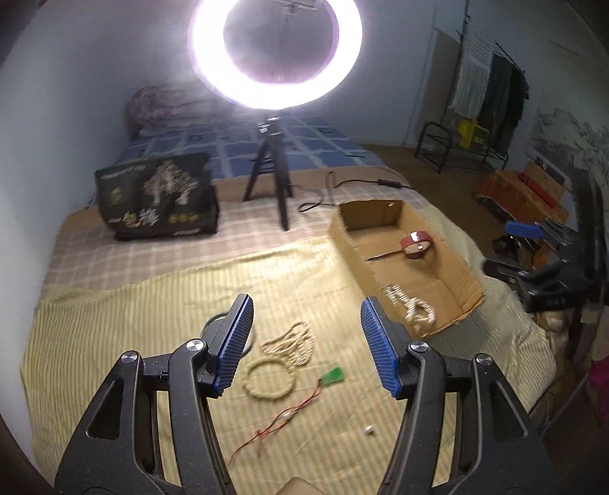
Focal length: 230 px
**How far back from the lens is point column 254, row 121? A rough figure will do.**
102 centimetres.

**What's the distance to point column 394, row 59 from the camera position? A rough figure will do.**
142 centimetres.

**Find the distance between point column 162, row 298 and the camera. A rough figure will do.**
29 centimetres.

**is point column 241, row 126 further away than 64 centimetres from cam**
Yep.

